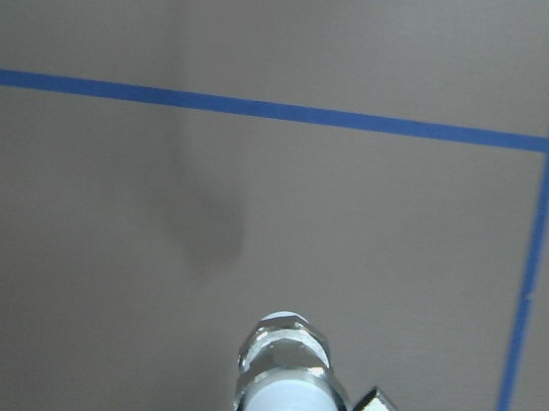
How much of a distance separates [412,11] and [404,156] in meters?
0.096

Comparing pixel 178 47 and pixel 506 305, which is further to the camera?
pixel 506 305

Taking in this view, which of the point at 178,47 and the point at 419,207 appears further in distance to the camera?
the point at 419,207

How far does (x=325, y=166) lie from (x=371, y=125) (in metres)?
0.041

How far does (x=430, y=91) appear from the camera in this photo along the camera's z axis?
31.1 cm

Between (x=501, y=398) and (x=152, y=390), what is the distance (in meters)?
0.249

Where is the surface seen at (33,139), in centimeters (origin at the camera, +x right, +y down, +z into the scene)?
(-15.7, -4.3, 29.3)

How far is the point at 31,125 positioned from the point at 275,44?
168mm

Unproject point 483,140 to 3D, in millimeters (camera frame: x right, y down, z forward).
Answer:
(141, -44, 317)

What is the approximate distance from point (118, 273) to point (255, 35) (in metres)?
0.182

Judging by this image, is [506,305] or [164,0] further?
[506,305]

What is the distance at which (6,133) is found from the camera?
0.957ft

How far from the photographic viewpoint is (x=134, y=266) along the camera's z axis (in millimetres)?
306

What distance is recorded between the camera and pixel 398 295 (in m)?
0.322

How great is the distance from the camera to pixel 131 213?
0.994 feet

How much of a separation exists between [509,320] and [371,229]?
4.74 inches

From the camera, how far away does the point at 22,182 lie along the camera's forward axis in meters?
0.295

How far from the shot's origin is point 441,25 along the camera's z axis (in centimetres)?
30.8

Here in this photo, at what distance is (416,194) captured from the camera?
1.039 feet

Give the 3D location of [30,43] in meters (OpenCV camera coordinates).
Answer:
(-0.156, -0.104, 0.288)

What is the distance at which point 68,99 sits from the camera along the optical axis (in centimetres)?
29.3
